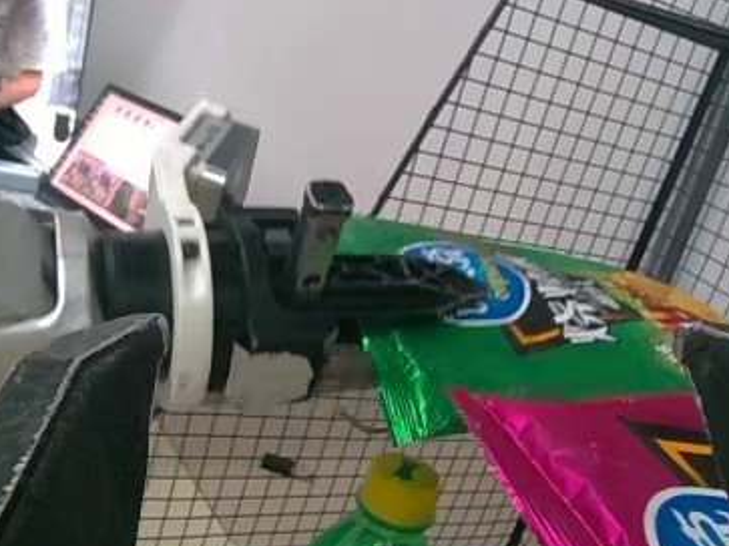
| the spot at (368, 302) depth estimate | 24.7cm. |
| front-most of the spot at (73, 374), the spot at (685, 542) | The spot at (73, 374). |
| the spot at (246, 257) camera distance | 23.3cm. |
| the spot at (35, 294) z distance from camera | 20.8cm. |
